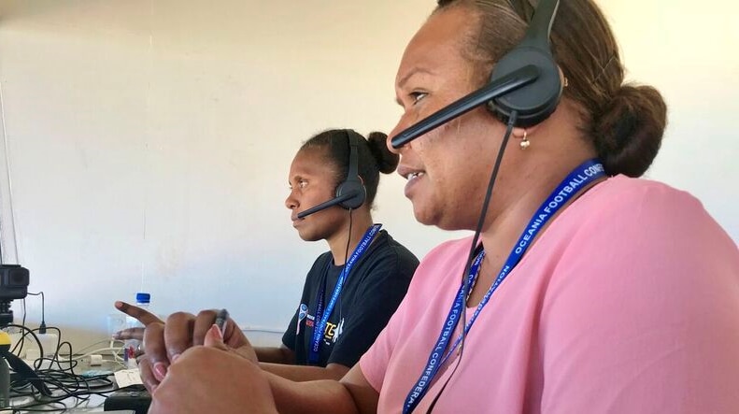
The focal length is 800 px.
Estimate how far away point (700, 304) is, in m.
0.805
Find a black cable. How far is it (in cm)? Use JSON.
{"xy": [345, 263], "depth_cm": 169.0}
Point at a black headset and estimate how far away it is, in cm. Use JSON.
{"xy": [349, 185], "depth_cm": 167.3}
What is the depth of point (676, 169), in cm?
177.0
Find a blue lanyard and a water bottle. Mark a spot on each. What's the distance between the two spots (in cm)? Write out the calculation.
Blue lanyard: pixel (335, 294), depth ≈ 162.7 cm
Water bottle: pixel (135, 323), depth ≈ 196.7 cm
Offset in the image plane ≈ 51.6 cm
Depth offset = 196.7 - 162.7 = 34.0 cm
Distance = √(offset in the image plane² + depth offset²) = √(51.6² + 34.0²) = 61.8 cm
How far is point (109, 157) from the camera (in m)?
2.092
